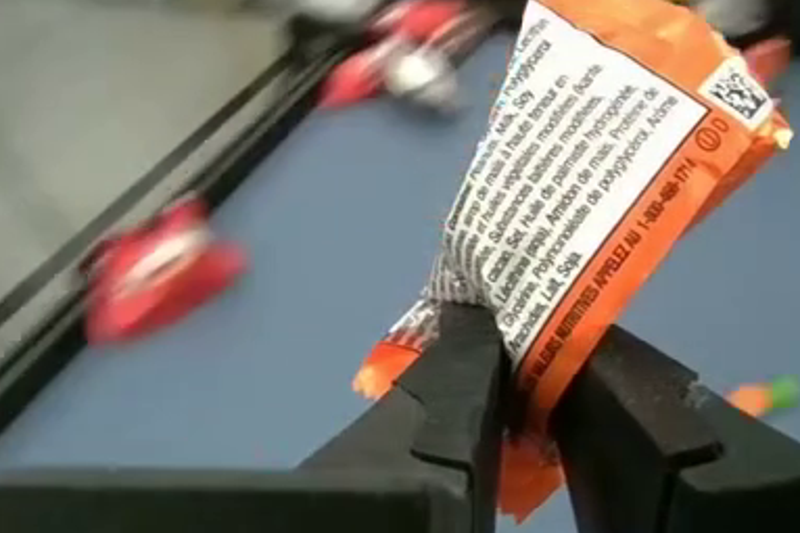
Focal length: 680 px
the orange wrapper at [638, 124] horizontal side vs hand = Right.
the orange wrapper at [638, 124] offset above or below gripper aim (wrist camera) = Up by 3.8 centimeters.
